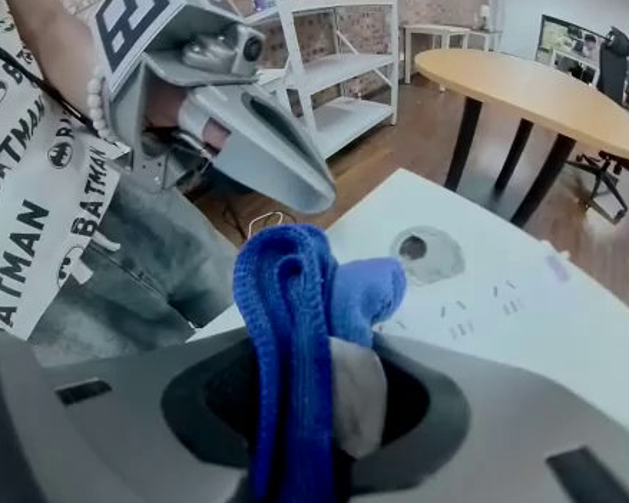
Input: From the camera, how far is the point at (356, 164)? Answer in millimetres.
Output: 1407 mm.
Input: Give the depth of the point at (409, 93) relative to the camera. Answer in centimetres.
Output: The point at (409, 93) sits about 195.7 cm away.
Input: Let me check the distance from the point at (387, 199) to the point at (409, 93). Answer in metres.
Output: roughly 2.659 m
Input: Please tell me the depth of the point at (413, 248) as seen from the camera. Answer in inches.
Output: Around 7.3 in.
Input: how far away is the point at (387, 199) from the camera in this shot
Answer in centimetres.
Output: The depth is 22.4 cm.
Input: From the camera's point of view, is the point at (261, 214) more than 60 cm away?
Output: Yes.
